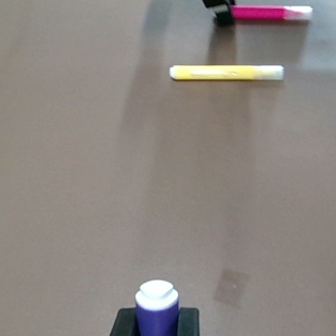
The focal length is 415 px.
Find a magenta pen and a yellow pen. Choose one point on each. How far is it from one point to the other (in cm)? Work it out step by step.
Magenta pen: pixel (269, 14), depth ≈ 57.1 cm
Yellow pen: pixel (226, 72), depth ≈ 50.3 cm
Offset in the image plane ≈ 11.9 cm
Depth offset = 57.1 - 50.3 = 6.8 cm
Distance = √(offset in the image plane² + depth offset²) = √(11.9² + 6.8²) = 13.7 cm
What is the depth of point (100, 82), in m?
0.521
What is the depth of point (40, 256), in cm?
38.4
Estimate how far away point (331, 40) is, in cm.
54.1
